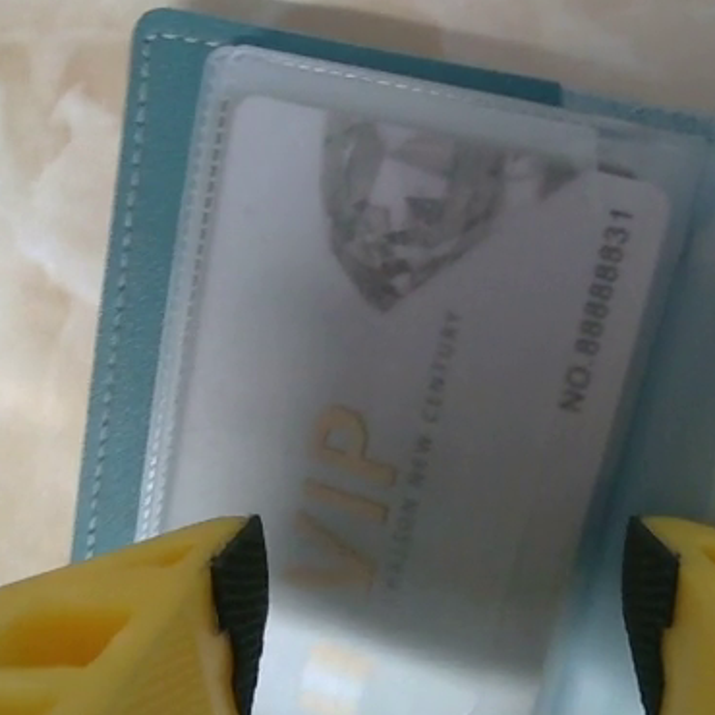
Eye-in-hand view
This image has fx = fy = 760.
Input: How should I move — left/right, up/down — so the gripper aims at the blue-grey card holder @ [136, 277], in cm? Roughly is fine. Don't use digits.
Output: Left by five centimetres, up by two centimetres
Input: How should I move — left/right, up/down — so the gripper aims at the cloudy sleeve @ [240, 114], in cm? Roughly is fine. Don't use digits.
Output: Left by three centimetres, up by five centimetres
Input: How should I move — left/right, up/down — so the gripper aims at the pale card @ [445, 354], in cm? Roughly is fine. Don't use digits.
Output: Left by zero centimetres, up by two centimetres
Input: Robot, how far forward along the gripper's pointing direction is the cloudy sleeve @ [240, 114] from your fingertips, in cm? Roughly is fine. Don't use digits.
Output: Three centimetres
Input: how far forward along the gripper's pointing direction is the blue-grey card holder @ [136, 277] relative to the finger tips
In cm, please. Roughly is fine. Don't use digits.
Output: Three centimetres
